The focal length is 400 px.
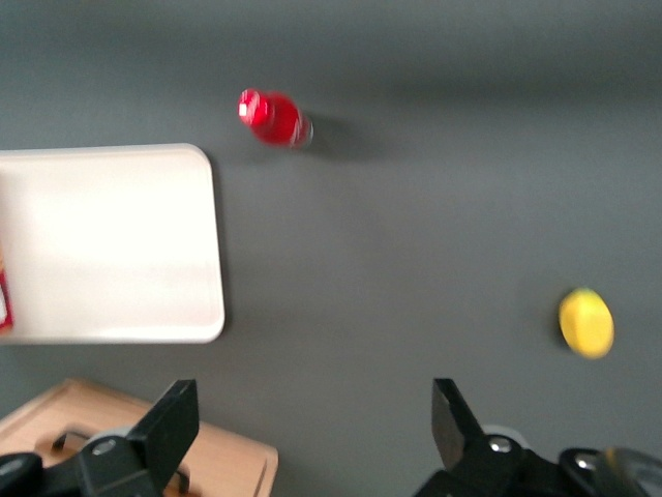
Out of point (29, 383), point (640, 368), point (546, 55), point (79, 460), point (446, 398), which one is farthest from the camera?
point (29, 383)

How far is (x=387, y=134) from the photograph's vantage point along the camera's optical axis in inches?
19.40

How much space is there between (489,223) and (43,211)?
593mm

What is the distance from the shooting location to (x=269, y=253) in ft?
1.735

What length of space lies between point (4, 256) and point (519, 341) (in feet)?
2.355

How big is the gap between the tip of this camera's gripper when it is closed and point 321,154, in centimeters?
38.7

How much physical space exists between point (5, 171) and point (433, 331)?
2.009 ft

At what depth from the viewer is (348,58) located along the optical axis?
478 mm

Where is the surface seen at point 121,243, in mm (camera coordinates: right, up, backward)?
(-290, 7, -537)

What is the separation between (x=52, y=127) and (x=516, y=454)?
0.623m

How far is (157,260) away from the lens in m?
0.539

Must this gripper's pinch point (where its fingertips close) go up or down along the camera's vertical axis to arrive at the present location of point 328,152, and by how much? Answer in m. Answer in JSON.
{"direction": "up", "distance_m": 0.174}

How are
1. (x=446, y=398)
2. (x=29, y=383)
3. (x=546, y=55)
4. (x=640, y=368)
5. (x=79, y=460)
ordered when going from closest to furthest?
(x=79, y=460), (x=446, y=398), (x=546, y=55), (x=640, y=368), (x=29, y=383)

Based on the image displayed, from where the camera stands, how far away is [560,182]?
0.493m

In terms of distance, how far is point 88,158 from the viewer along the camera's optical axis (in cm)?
51.8

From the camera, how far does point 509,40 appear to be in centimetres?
46.6

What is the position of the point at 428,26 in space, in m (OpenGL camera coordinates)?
(0.110, 0.263, -0.467)

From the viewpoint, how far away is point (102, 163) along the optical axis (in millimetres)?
518

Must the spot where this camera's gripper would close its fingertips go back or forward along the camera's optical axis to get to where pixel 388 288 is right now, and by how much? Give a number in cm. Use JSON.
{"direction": "forward", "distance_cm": 37.4}

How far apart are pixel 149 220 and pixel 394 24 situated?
0.395m

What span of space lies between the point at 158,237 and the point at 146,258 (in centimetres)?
3.5

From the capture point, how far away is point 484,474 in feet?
0.274

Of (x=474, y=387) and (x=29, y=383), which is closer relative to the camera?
(x=474, y=387)

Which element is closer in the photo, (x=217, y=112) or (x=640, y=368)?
(x=217, y=112)

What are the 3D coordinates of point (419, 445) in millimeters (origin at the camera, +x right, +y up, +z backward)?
(120, -283, -570)

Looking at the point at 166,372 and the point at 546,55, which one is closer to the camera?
the point at 546,55

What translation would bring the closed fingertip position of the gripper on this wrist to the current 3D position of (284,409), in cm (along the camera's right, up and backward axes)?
(-6.3, -17.7, -41.5)
